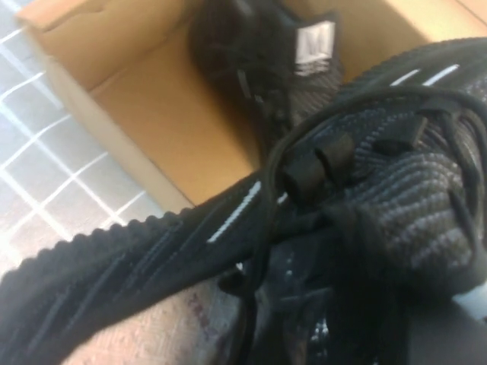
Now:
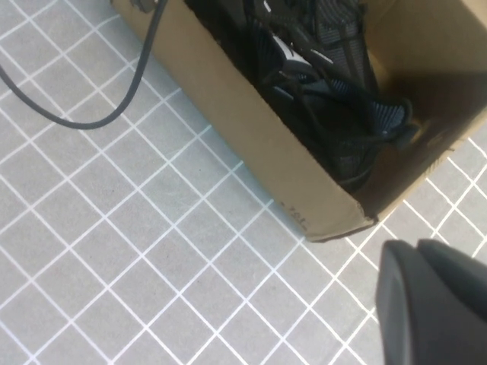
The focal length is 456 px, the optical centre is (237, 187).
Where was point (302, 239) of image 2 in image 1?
out of view
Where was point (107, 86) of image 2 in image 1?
[48, 203]
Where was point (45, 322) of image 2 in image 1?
out of view
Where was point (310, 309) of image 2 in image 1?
out of view
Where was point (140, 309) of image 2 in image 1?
out of view
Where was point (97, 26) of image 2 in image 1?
[40, 133]
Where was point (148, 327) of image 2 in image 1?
out of view
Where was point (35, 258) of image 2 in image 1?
out of view
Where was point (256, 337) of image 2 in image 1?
out of view
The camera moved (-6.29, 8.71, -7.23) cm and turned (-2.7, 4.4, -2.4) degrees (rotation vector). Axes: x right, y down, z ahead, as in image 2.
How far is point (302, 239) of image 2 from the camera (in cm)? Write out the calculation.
In image 1: out of view, so can't triangulate
Depth by eye ≈ 45.2 cm
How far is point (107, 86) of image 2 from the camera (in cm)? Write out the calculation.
In image 1: (48, 203)
Lens distortion: small
Corrected for the turn = (48, 203) rotated by (2.7, -4.4, 2.4) degrees = (5, 173)
Parallax in x = 5 - 107 = -102 px
Pixels from centre = 5 - 237 = -232 px
Depth = (focal length · move right - pixels from centre · move ahead) / parallax = (456 · (-6.29) - (-232) · (-7.23)) / (-102) = (-2868.24 - 1677.36) / (-102) = -4545.6 / (-102) = 44.6 cm
